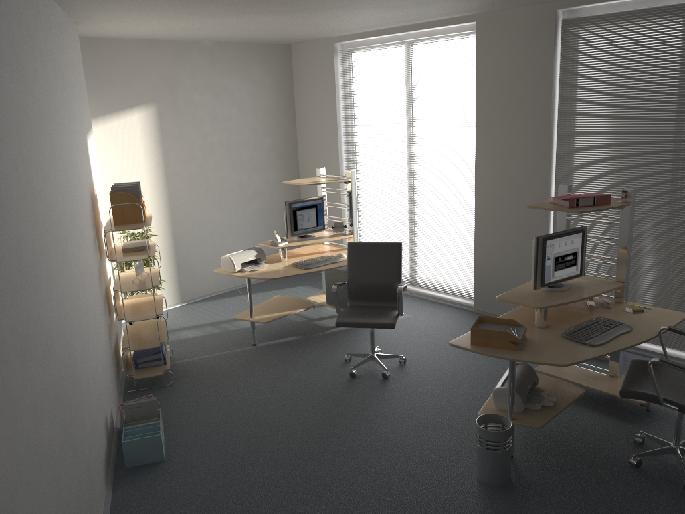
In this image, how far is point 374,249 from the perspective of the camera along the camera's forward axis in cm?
519

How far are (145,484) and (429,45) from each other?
499 cm

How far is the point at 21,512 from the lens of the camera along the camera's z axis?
1.92m

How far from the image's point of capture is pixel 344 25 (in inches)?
234

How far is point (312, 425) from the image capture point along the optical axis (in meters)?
4.29

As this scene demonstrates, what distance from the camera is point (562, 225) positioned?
4.54m

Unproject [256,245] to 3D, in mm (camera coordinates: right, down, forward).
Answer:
(-1120, -152, 7727)

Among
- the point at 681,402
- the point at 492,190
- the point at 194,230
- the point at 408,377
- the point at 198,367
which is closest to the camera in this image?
the point at 681,402

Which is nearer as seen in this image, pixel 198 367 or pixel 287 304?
pixel 198 367

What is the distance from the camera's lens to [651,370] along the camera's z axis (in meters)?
3.33

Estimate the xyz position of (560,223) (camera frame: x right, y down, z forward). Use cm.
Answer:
(168, -26, 455)

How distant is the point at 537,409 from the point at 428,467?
2.59 feet

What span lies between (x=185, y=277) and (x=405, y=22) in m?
3.77

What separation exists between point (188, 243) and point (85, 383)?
380cm

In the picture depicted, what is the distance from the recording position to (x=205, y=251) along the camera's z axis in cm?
721

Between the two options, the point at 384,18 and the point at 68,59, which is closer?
the point at 68,59

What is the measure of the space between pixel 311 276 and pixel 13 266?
585 cm

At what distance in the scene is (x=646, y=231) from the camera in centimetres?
500

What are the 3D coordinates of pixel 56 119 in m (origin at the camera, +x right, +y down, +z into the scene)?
(-1.68, -0.81, 3.48)

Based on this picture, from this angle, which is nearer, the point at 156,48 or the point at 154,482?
the point at 154,482

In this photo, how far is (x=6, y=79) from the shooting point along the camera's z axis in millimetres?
2411

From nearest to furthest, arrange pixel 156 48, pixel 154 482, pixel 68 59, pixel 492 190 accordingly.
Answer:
pixel 154 482
pixel 68 59
pixel 492 190
pixel 156 48

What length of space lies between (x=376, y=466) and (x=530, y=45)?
152 inches
